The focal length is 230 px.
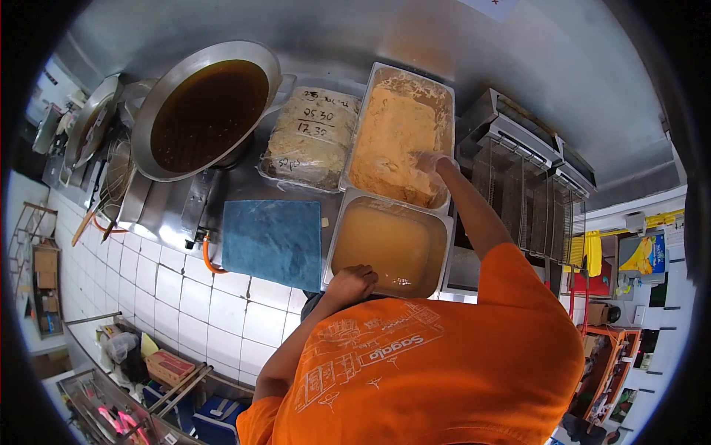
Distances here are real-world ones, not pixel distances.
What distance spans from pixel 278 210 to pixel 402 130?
1.767 feet

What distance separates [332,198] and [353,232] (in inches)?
5.91

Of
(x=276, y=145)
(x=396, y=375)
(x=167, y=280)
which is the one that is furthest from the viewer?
(x=167, y=280)

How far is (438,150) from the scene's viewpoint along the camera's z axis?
757 millimetres

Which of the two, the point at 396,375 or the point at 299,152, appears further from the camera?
the point at 299,152

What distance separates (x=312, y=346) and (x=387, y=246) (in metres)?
0.399

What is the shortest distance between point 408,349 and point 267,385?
0.304m

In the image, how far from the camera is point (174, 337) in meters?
1.286

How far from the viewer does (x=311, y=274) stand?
2.275 feet

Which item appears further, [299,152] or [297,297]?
[297,297]

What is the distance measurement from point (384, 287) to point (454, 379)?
52.2 centimetres

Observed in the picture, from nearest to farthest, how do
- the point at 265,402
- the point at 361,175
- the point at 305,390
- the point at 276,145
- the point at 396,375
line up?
the point at 396,375, the point at 305,390, the point at 265,402, the point at 276,145, the point at 361,175

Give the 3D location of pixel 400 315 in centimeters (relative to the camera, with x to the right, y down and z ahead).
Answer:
(8.0, 15.5, 37.6)

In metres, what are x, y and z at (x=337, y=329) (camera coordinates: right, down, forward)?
(-0.034, 0.195, 0.403)

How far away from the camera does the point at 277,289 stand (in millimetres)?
1484

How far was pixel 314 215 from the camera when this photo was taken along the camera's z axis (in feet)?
2.367

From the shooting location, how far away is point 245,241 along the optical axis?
2.243 ft

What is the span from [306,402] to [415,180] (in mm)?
717

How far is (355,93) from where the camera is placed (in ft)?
2.820

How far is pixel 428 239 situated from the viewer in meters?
0.689

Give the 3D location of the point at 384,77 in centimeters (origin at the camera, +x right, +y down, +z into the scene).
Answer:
(11.2, -57.4, 72.9)

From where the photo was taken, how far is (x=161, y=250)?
1371 mm

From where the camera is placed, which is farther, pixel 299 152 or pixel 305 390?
pixel 299 152
